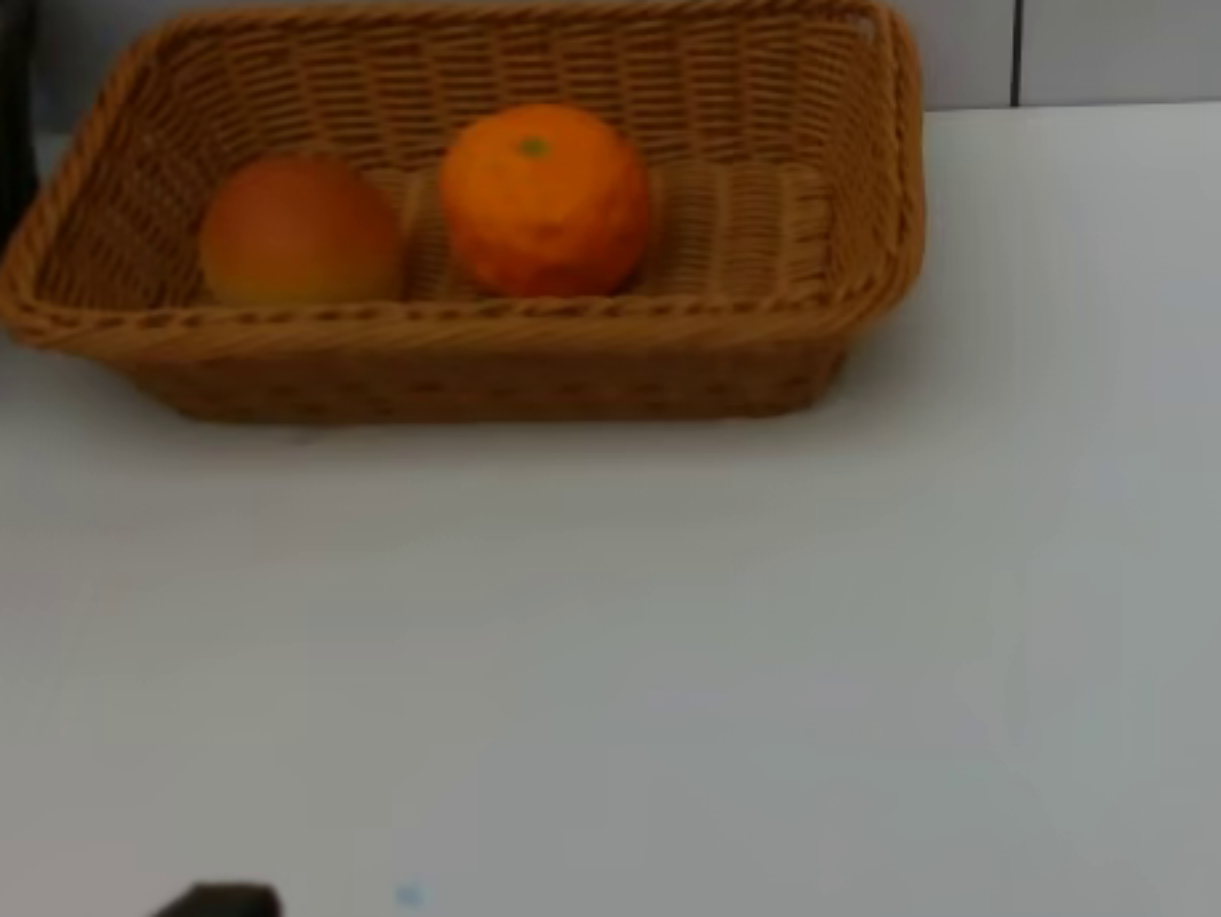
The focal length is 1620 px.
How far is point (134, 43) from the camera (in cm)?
63.4
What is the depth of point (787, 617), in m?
0.50
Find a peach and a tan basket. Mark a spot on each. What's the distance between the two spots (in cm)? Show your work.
Peach: at (299, 230), depth: about 55.1 cm
Tan basket: at (499, 371), depth: about 53.1 cm
Offset across the image: about 8.6 cm
Depth offset = 55.1 - 53.1 = 2.0 cm
Total distance = sqrt(offset across the image^2 + depth offset^2) = sqrt(8.6^2 + 2.0^2) = 8.8 cm
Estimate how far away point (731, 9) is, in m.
0.63
